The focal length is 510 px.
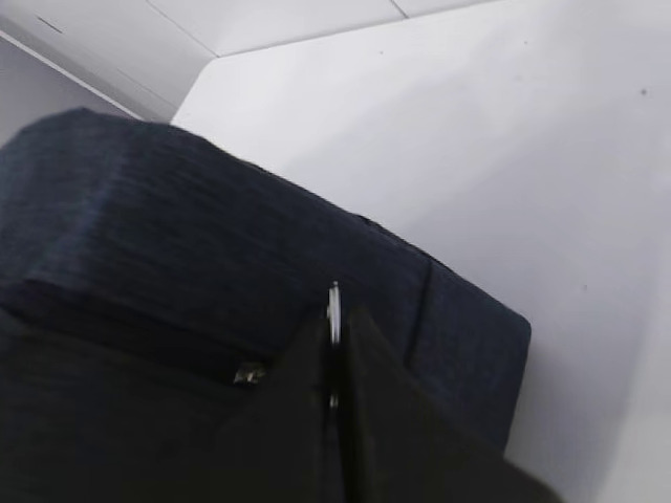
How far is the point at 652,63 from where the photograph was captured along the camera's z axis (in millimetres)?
249

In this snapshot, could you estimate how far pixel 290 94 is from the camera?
541 mm

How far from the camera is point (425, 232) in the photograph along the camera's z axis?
0.301 metres

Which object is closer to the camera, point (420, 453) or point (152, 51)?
point (420, 453)

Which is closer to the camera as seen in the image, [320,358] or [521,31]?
[320,358]

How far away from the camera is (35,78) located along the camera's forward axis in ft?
3.728

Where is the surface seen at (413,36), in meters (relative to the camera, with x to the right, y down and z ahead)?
(0.061, -0.160, 0.420)

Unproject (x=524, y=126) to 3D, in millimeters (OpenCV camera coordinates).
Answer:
(104, -59, 287)

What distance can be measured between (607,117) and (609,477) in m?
0.163

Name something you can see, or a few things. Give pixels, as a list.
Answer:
- metal ring (333, 304)

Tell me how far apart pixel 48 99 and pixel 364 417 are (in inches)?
51.19

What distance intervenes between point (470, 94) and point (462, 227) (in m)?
0.102

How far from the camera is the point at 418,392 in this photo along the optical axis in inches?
3.27

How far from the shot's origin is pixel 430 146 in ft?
1.104

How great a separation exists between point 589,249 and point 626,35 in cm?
12.6

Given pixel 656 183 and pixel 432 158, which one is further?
pixel 432 158

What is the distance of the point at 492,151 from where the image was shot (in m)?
0.296

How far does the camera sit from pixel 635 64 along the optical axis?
25.6 centimetres
